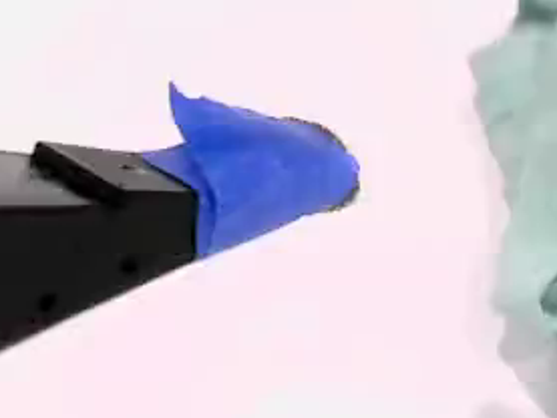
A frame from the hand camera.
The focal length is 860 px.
lens-to-pixel (423, 121) distance (cm):
27
pixel (262, 292) depth (from camera) (cm):
28
larger camera distance pixel (270, 101) or pixel (366, 222):
pixel (270, 101)
camera range to pixel (280, 328) (cm):
27
pixel (105, 324) depth (cm):
32
